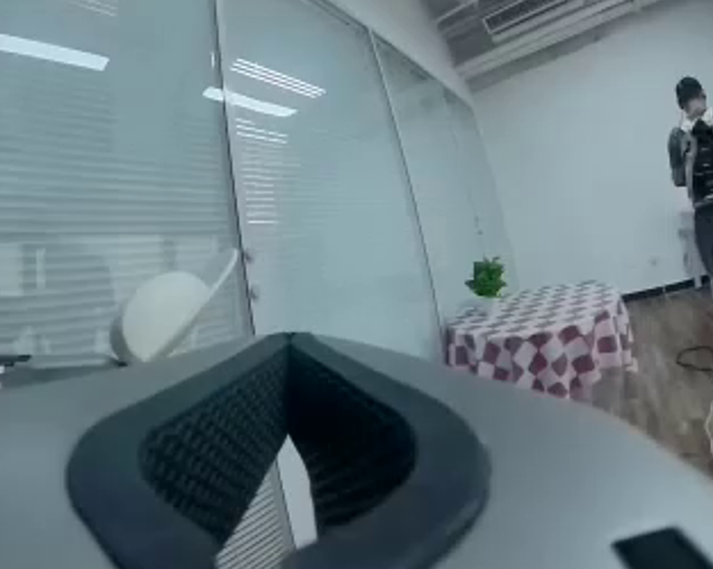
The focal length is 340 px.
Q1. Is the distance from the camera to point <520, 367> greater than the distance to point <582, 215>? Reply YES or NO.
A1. NO

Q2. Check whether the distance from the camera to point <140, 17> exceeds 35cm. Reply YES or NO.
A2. YES

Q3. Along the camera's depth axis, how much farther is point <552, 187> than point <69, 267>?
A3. My estimate is 284.5cm.

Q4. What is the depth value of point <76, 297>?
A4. Depth: 55.5cm.

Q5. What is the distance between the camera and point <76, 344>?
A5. Point <76, 344> sits about 55.5cm away.

